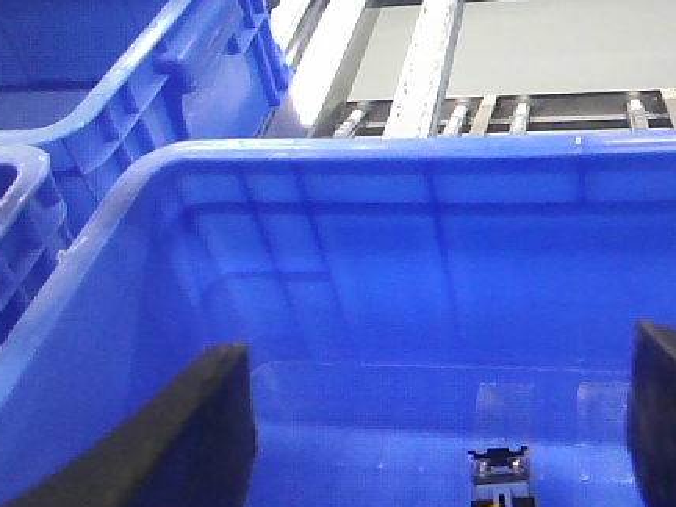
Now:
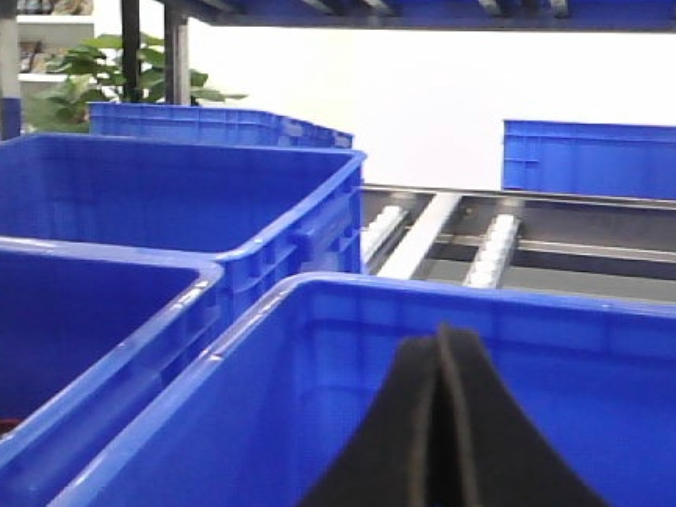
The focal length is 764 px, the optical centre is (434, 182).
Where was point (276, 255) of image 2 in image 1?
[137, 101]
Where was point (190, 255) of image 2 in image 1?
[9, 138]
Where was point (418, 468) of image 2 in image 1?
on the gripper
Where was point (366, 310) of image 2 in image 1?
[257, 187]
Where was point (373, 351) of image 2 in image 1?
[279, 230]
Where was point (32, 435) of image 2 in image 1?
out of view
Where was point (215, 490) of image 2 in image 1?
hidden
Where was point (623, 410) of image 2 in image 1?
[610, 260]
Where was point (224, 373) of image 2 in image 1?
[54, 350]
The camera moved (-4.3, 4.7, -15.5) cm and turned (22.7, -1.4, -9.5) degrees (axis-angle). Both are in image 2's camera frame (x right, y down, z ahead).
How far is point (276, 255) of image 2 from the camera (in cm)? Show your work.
Same point in image 1: (137, 101)
Lens distortion: small
Corrected for the turn = (137, 101) rotated by (-22.7, 1.4, 9.5) degrees = (143, 360)
Shift in x = 143 - 276 = -133 px
Pixels from centre = 143 - 434 = -291 px
Depth = (focal length · move right - pixels from centre · move ahead) / shift = (764 · (-4.3) - (-291) · (-15.5)) / (-133) = (-3285.2 - 4510.5) / (-133) = -7795.7 / (-133) = 58.6 cm
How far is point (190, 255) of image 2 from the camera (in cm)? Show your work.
Same point in image 1: (9, 138)
Lens distortion: small
Corrected for the turn = (9, 138) rotated by (-22.7, 1.4, 9.5) degrees = (5, 375)
Shift in x = 5 - 190 = -185 px
Pixels from centre = 5 - 434 = -429 px
Depth = (focal length · move right - pixels from centre · move ahead) / shift = (764 · (-4.3) - (-429) · (-15.5)) / (-185) = (-3285.2 - 6649.5) / (-185) = -9934.7 / (-185) = 53.7 cm
